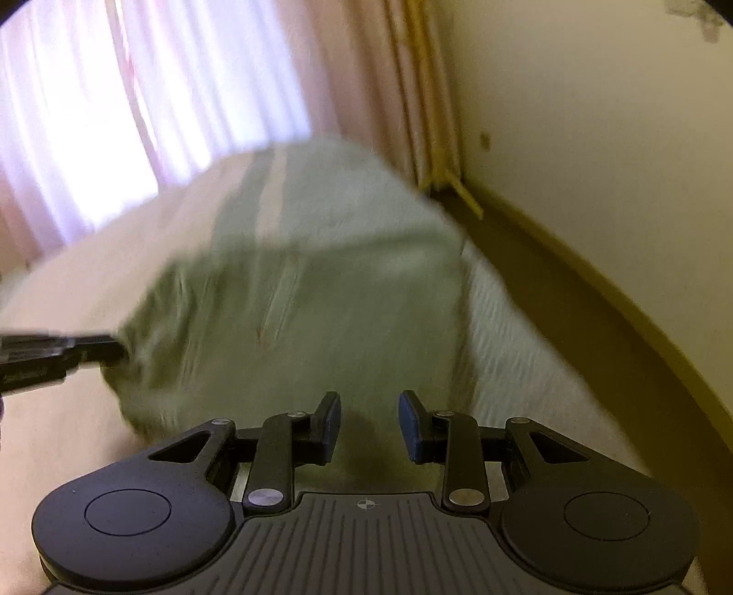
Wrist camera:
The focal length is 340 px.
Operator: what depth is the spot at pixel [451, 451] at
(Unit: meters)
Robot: 0.076 meters
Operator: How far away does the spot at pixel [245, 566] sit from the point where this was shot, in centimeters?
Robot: 4.0 centimeters
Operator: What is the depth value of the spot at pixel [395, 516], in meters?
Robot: 0.054 meters
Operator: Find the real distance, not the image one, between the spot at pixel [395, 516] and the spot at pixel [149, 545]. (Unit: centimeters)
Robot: 4.3 centimeters
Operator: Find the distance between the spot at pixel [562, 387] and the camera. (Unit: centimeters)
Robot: 24.0 centimeters
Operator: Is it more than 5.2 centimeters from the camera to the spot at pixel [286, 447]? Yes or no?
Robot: yes
